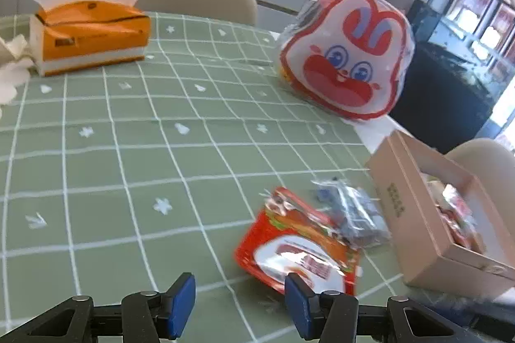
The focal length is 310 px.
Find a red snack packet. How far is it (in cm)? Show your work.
Position in the image: (291, 236)
Edges: (254, 222), (354, 287)
Size in the image = sqrt((354 - 254)^2 + (287 - 222)^2) = 119 px
Real size ≈ 9.4 cm
Distance = focal length * real size / size in the image = 310 * 9.4 / 119 = 24.5 cm
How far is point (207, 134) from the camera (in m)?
0.324
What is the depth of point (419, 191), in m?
0.291
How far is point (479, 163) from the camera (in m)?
0.648
